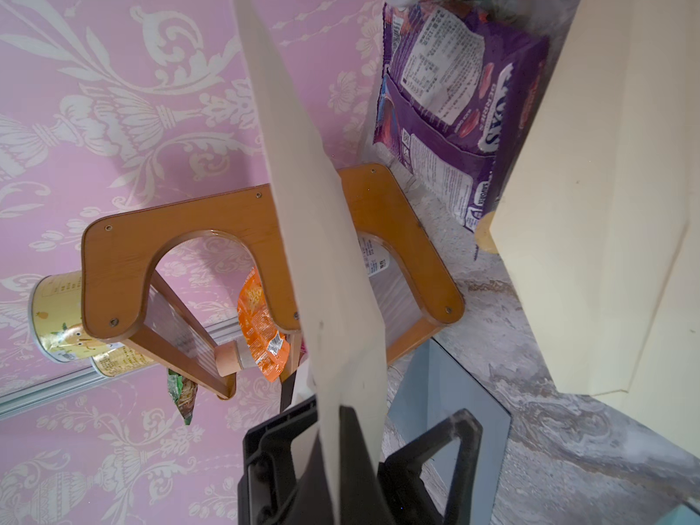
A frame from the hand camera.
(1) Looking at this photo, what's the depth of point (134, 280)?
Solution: 236 mm.
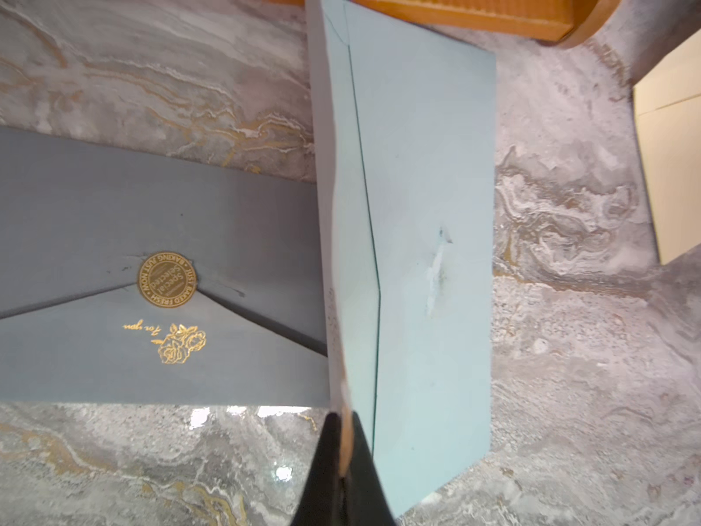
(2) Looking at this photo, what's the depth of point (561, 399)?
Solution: 202 mm.
